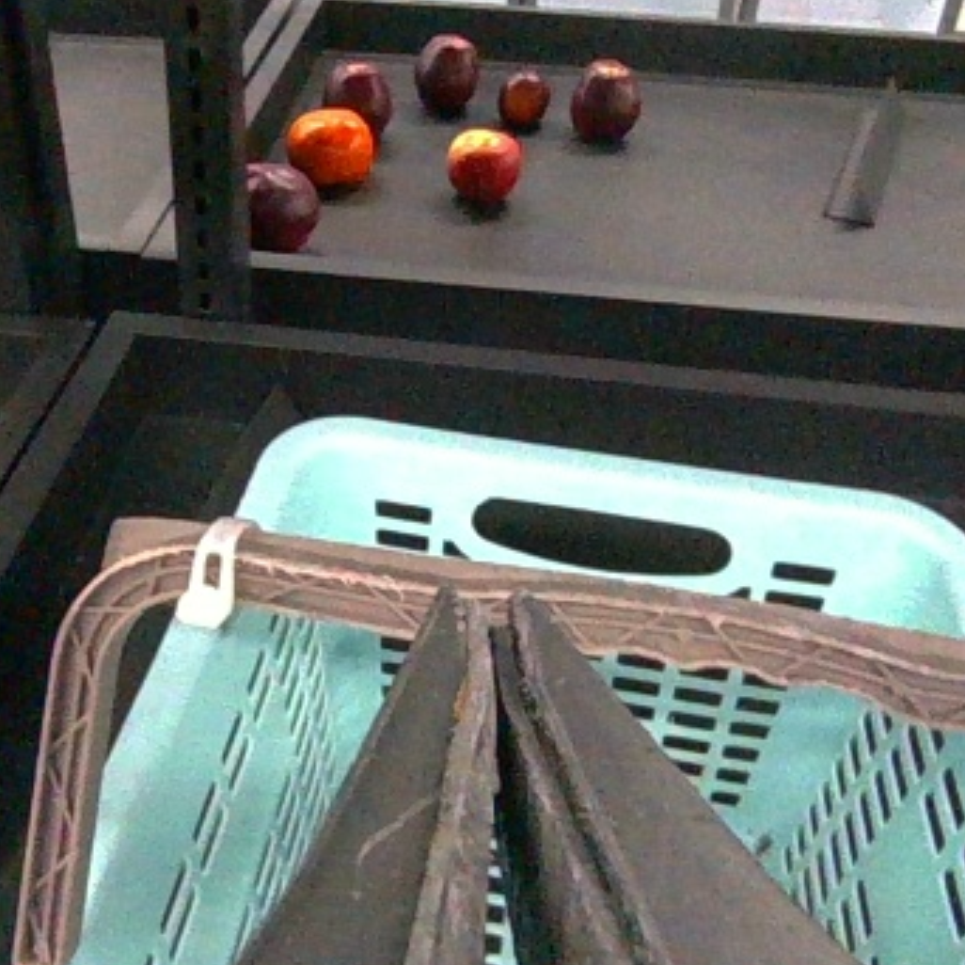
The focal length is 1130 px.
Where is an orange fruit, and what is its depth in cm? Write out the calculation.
Position in the image: (328, 142)
Edge pixels: (289, 148), (373, 148)
Size in pixels = 373 - 289 = 84 px
Actual size ≈ 8.5 cm
Distance = focal length × actual size / size in pixels = 1130 × 8.5 / 84 = 114.3 cm
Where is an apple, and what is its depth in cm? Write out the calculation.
Position in the image: (483, 156)
Edge pixels: (483, 131), (483, 207)
Size in pixels = 207 - 131 = 76 px
Actual size ≈ 7.6 cm
Distance = focal length × actual size / size in pixels = 1130 × 7.6 / 76 = 113.0 cm
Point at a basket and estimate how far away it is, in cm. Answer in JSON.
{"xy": [960, 862], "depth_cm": 36.7}
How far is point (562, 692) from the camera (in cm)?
8.2
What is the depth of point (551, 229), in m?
1.10
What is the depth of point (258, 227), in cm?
98.1
